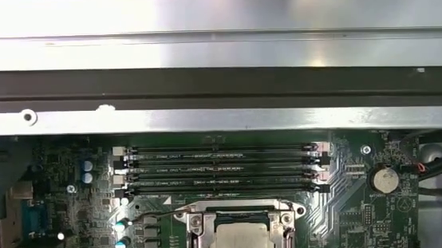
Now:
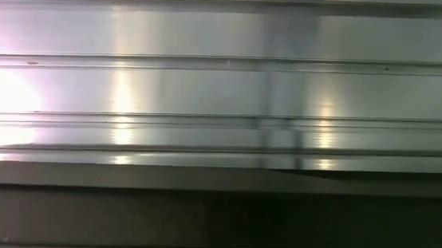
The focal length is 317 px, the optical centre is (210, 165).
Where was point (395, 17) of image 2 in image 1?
out of view
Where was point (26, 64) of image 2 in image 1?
[47, 43]
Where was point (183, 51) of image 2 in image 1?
[176, 27]
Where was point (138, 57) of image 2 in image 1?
[138, 34]
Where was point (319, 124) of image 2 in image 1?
hidden
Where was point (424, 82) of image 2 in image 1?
[374, 45]
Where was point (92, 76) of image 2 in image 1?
[102, 52]
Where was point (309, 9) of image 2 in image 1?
out of view
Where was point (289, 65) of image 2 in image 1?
[263, 35]
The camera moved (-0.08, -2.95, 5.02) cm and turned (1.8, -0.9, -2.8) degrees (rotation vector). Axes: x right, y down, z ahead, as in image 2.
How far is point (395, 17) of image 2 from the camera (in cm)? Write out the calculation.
In image 1: out of view, so can't triangulate
Estimated depth ≈ 22.0 cm
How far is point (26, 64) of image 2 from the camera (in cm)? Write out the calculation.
In image 1: (47, 43)
Lens distortion: small
With the camera's turn undone = (47, 43) rotated by (-1.8, 0.9, 2.8) degrees = (61, 48)
Shift in x = 61 - 26 = 35 px
Pixels from centre = 61 - 210 = -149 px
Depth = (focal length * move right - pixels from centre * move ahead) / shift = (317 * (-0.08) - (-149) * 5.02) / 35 = (-25.36 - (-747.98)) / 35 = 722.62 / 35 = 20.6 cm
